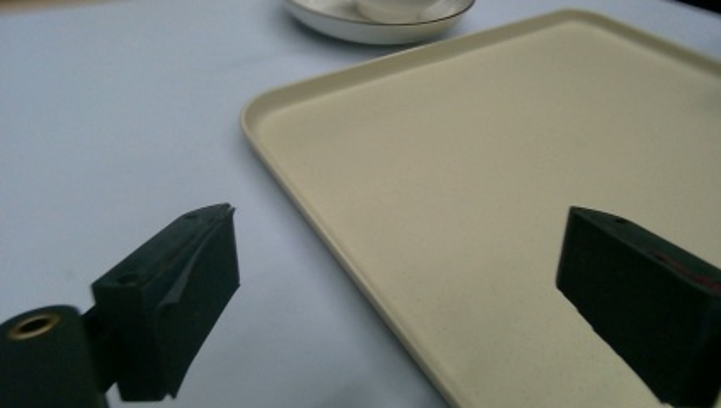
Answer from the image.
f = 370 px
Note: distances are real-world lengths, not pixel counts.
(1) distance the point at column 378, row 109 and the point at column 701, row 179
A rough figure will do.
Solution: approx. 21 cm
(2) Estimate how far from the lens the point at column 140, row 196 is. A rough figure will do.
Solution: approx. 19 cm
(3) I'm wondering how far the point at column 556, row 374 is from the point at column 140, row 196. A rough figure will do.
Solution: approx. 21 cm
(4) How far back from the lens is the point at column 352, row 31? A rough figure will do.
Solution: approx. 28 cm
(5) Please identify which of the point at column 363, row 218 and the point at column 378, row 109 is nearest the camera.
Solution: the point at column 363, row 218
(6) Depth check: which is nearer the camera, the point at column 556, row 374 or the point at column 677, row 167?
Solution: the point at column 556, row 374
(7) Say the depth of the point at column 701, row 179. A rough figure will do.
Solution: approx. 23 cm
(8) How far are the point at column 677, row 167 and the point at column 352, row 31 from each other? A rough figure will do.
Solution: approx. 24 cm
